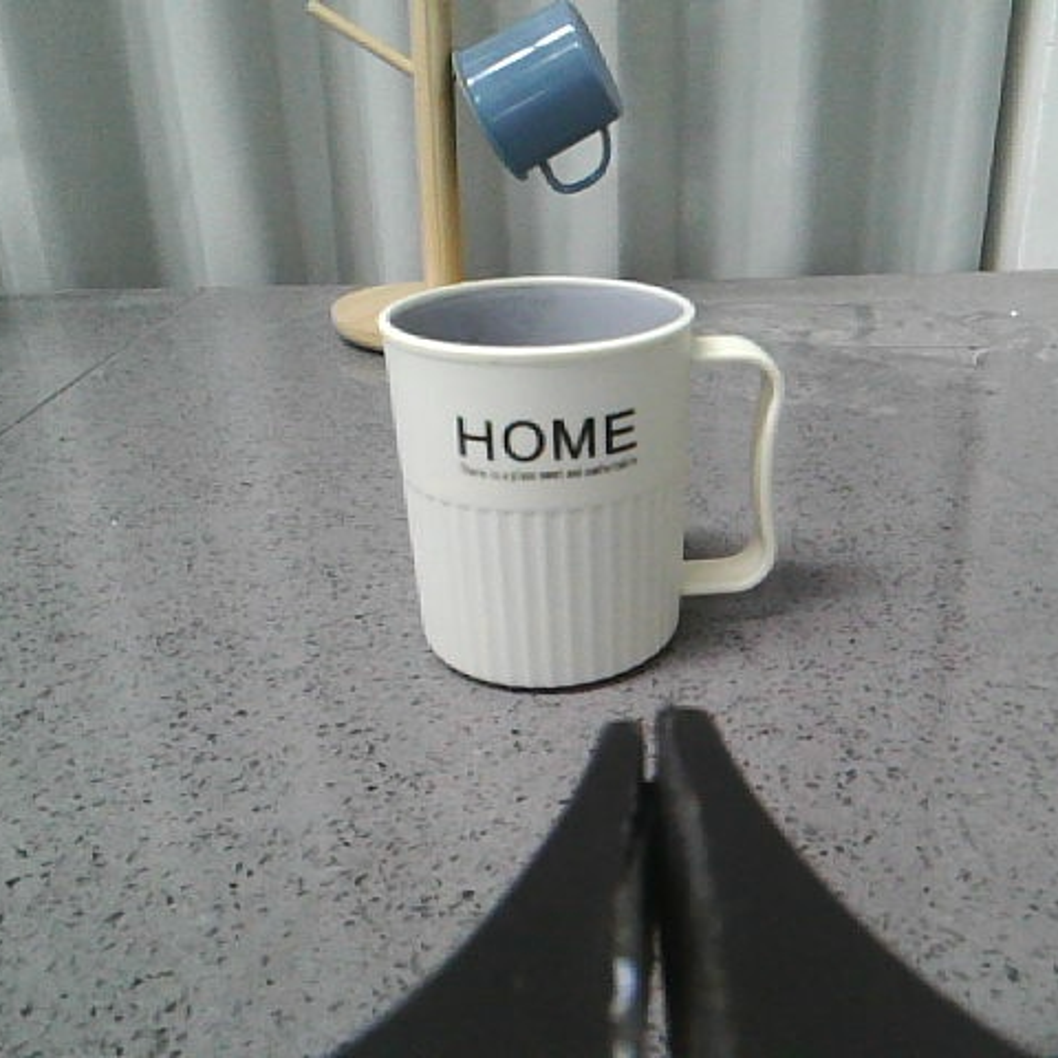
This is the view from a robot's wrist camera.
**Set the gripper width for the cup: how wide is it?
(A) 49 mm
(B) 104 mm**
B

